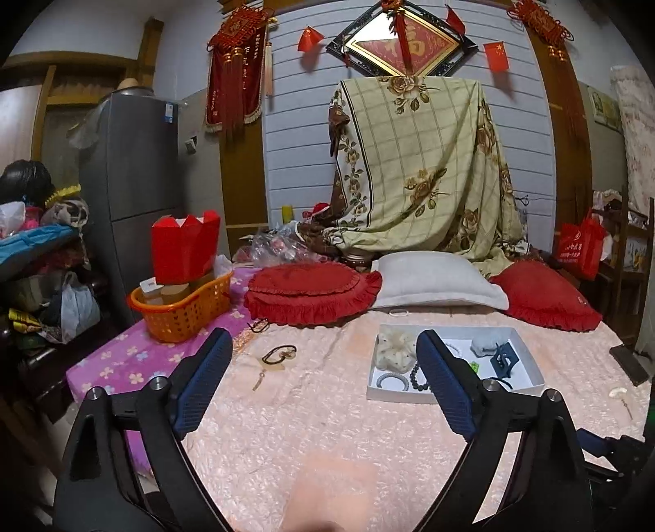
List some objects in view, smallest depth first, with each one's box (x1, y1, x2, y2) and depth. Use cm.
- white shallow box: [366, 325, 545, 404]; 33.8 cm
- orange plastic basket: [128, 272, 233, 343]; 53.3 cm
- red gift box: [151, 211, 220, 285]; 54.9 cm
- red ruffled pillow: [244, 262, 382, 325]; 62.7 cm
- black hair tie: [247, 318, 270, 333]; 63.3 cm
- white pillow: [372, 251, 509, 310]; 65.7 cm

